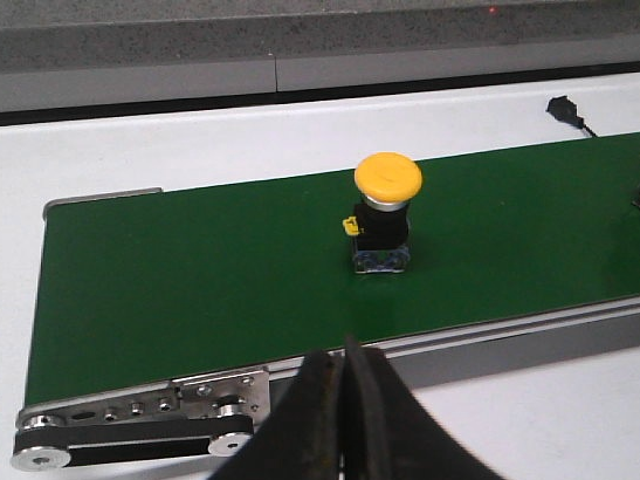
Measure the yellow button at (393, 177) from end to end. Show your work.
Actual span ≈ 3.7 cm
Edges: (355, 177), (421, 177)
Span in the image = 421 - 355 = 66 px
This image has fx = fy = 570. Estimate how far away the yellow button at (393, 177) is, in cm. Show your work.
Distance from the camera = focal length * actual span / span in the image = 570 * 3.7 / 66 = 32.0 cm
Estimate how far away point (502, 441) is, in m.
0.371
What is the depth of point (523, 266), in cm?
37.5
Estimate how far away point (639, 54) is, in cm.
64.6
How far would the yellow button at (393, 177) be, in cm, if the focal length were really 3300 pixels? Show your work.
Distance from the camera = focal length * actual span / span in the image = 3300 * 3.7 / 66 = 185.0 cm
